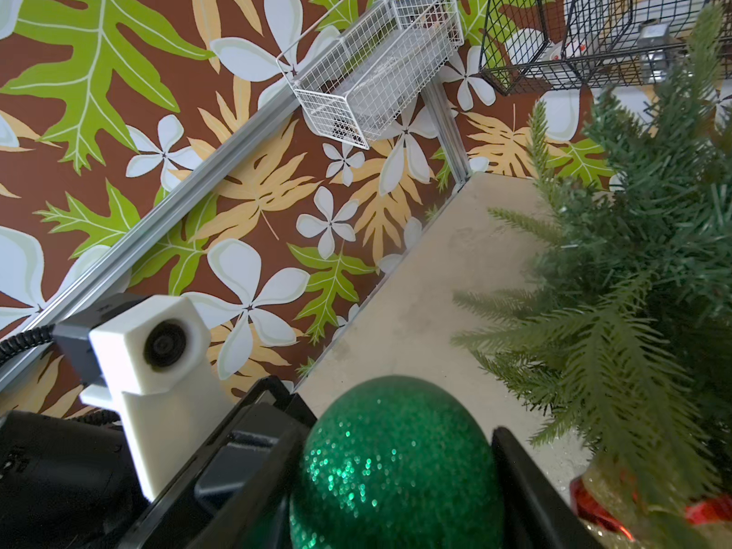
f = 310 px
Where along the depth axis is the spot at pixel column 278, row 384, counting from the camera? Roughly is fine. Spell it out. twenty centimetres
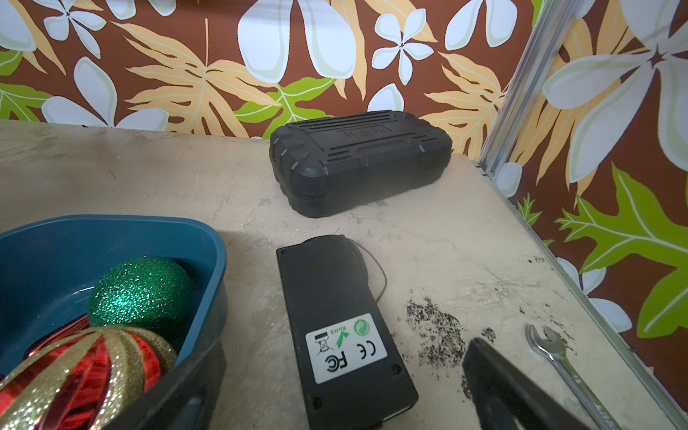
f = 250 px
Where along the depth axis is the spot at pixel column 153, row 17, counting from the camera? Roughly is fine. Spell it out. thirty-seven centimetres
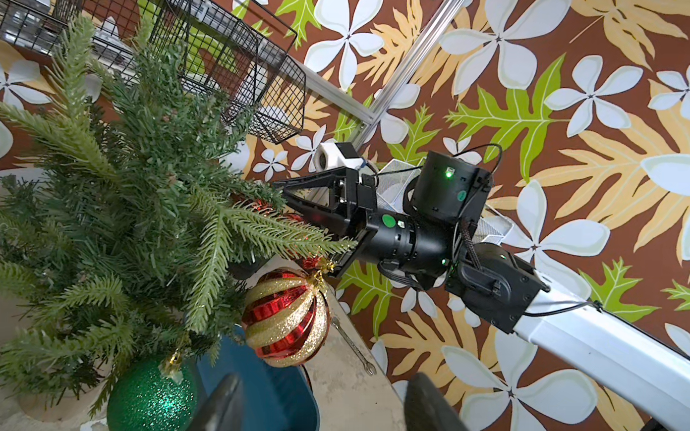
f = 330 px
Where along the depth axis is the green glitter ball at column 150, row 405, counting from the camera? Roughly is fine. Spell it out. twenty-one centimetres
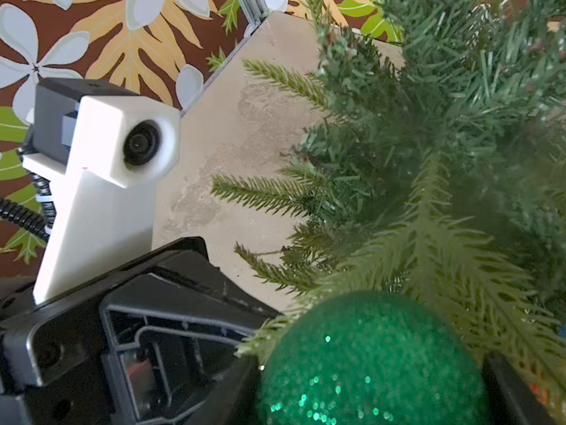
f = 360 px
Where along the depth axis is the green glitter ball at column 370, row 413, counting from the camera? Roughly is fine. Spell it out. seven centimetres
